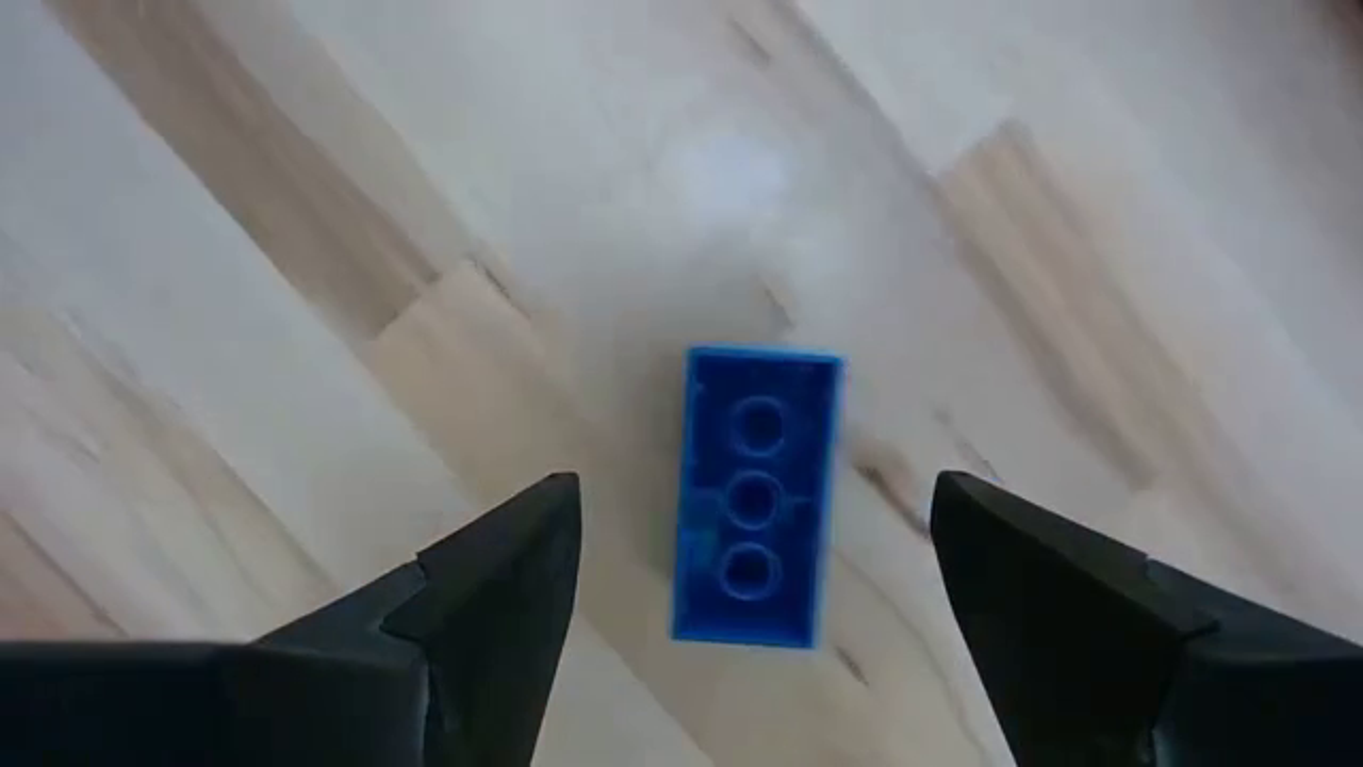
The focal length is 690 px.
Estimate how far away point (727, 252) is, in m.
0.16
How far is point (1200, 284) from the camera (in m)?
0.16
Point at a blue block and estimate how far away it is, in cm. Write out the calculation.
Pixel: (759, 390)
Opposite edges: (746, 641), (766, 350)
Apparent size = sqrt((766 - 746)^2 + (641 - 350)^2) = 292 px
Physical size ≈ 6.2 cm
Depth = focal length * physical size / apparent size = 690 * 6.2 / 292 = 14.7 cm
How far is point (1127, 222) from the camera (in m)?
0.15
